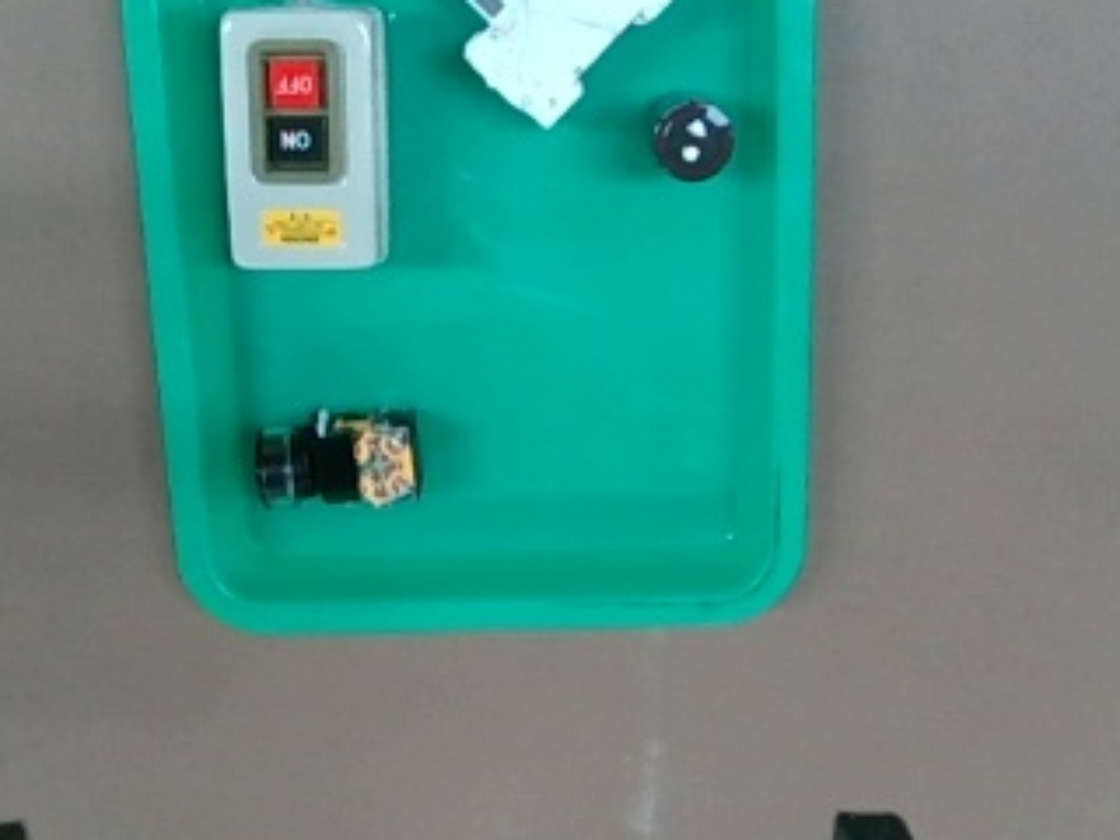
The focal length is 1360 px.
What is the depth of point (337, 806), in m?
0.631
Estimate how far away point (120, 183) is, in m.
0.560
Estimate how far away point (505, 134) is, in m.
0.551
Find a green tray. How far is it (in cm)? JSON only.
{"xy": [589, 323], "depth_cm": 57.1}
